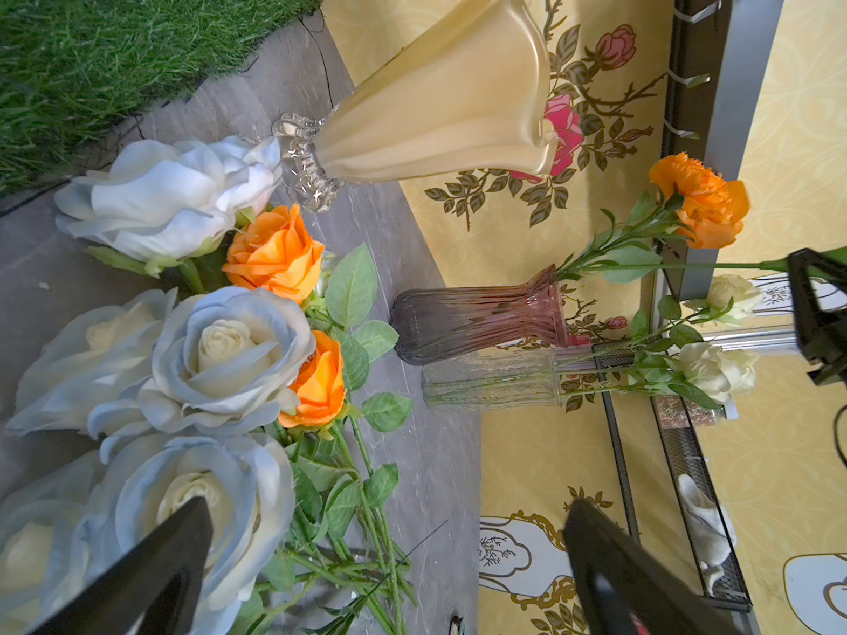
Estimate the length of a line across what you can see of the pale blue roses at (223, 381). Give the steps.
Actual span ≈ 6.4 cm
Opposite edges: (209, 431), (250, 291)
Span in the image = √((250 - 209)² + (431 - 291)²) = 146 px
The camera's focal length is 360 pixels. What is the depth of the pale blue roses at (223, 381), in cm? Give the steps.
Distance = focal length · actual span / span in the image = 360 · 6.4 / 146 = 15.8 cm
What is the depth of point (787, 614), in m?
0.550
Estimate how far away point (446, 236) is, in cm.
73.2
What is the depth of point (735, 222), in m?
0.327
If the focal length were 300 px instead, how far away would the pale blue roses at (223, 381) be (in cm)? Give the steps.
Distance = focal length · actual span / span in the image = 300 · 6.4 / 146 = 13.2 cm
